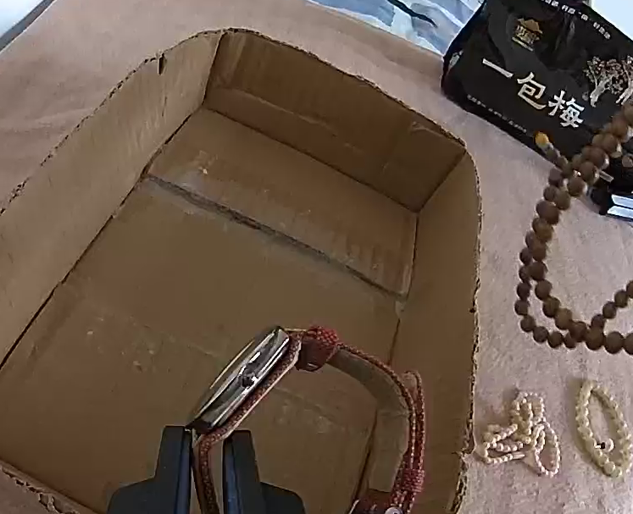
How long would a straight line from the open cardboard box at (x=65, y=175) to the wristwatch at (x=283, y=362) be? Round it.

Best guess: 0.13 m.

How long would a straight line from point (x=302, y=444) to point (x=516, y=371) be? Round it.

Best guess: 0.15 m.

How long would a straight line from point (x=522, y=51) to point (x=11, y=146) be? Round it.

Best guess: 0.41 m.

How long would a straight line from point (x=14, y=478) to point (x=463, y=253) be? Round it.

Best guess: 0.21 m.

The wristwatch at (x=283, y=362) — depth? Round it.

0.11 m or so.

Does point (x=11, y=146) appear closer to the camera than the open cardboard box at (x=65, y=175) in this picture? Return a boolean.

false

